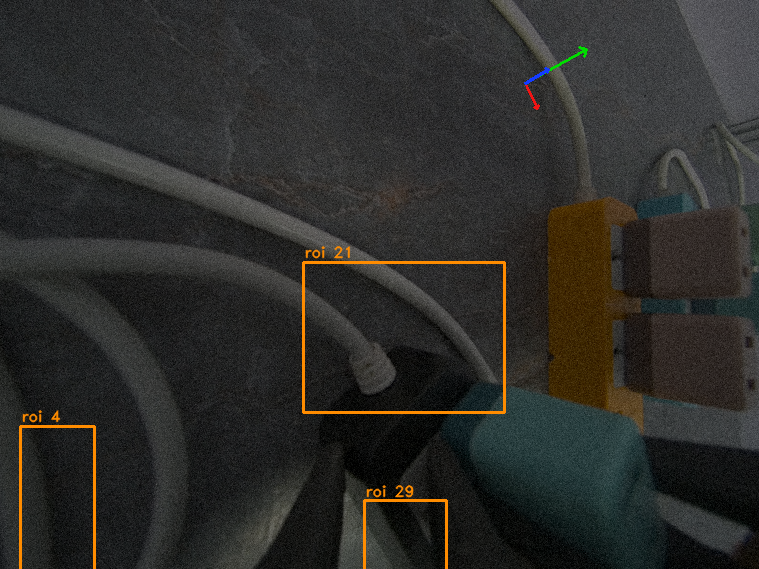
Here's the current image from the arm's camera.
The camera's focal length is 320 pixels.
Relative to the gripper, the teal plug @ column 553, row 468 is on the right.
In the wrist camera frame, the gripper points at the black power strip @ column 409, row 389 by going up.
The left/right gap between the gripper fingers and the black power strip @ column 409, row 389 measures 1.1 cm right.
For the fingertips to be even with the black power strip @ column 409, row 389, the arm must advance 1.5 cm.
